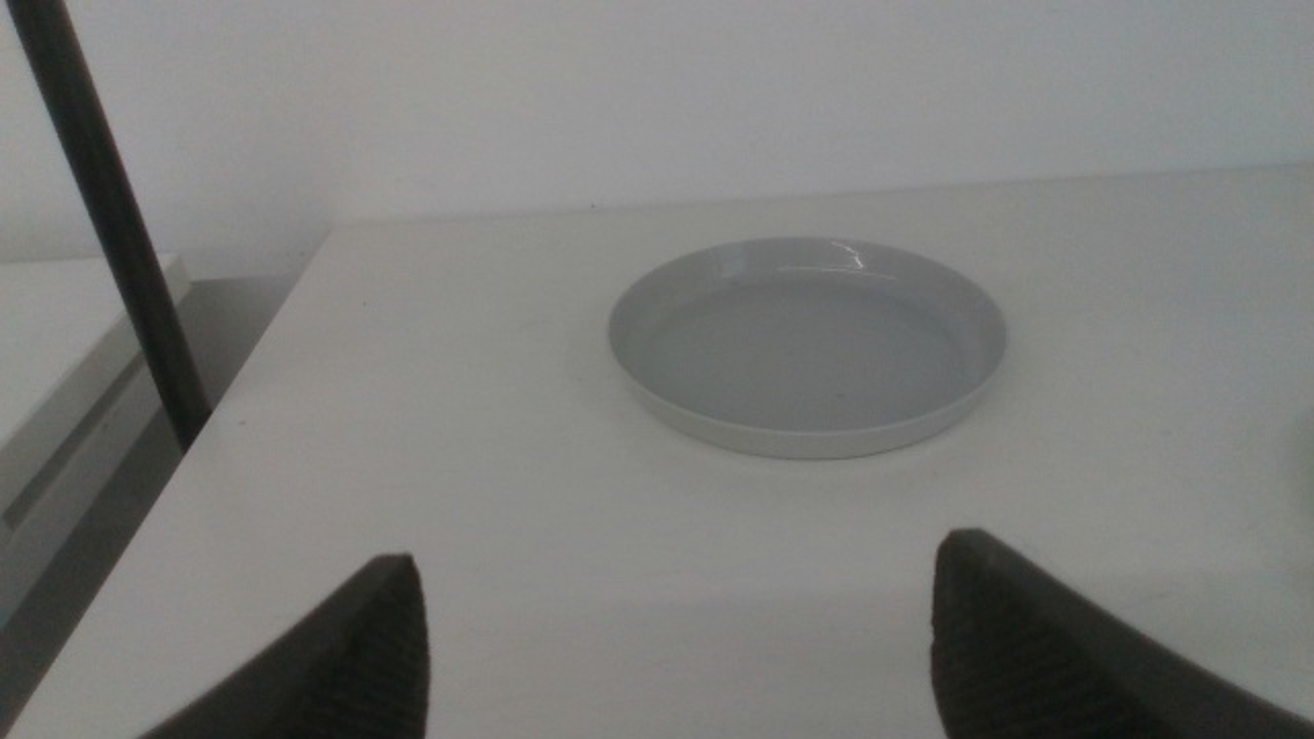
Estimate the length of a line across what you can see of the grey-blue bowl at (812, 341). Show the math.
True span ≈ 18.3 cm
Edge pixels: (612, 347), (1005, 347)
Apparent span = 1005 - 612 = 393 px
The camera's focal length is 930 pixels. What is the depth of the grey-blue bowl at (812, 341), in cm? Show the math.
Depth = focal length * true span / apparent span = 930 * 18.3 / 393 = 43.3 cm
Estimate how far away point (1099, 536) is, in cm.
33.9
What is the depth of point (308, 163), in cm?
61.0
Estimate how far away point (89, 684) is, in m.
0.31
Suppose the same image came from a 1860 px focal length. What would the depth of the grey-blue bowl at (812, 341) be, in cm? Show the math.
Depth = focal length * true span / apparent span = 1860 * 18.3 / 393 = 86.6 cm
